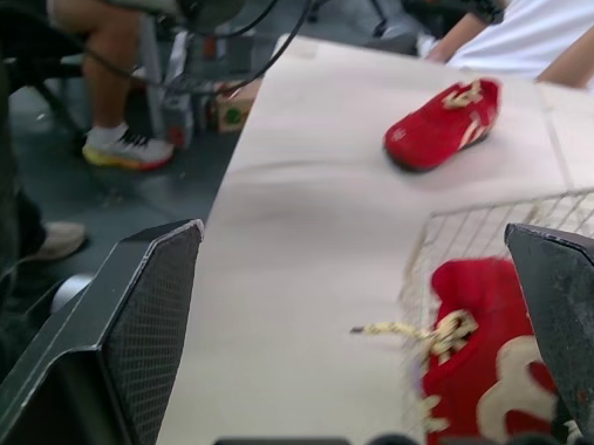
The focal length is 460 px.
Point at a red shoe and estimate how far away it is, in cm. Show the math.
Pixel: (457, 120)
Edges: (431, 100), (461, 149)
Span in the image = √((461 − 431)² + (149 − 100)²) = 57 px
Actual span ≈ 6.3 cm
Distance = focal length × actual span ÷ span in the image = 460 × 6.3 ÷ 57 = 50.8 cm
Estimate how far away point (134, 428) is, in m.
0.07
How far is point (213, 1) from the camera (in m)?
0.37
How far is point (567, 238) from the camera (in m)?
0.08
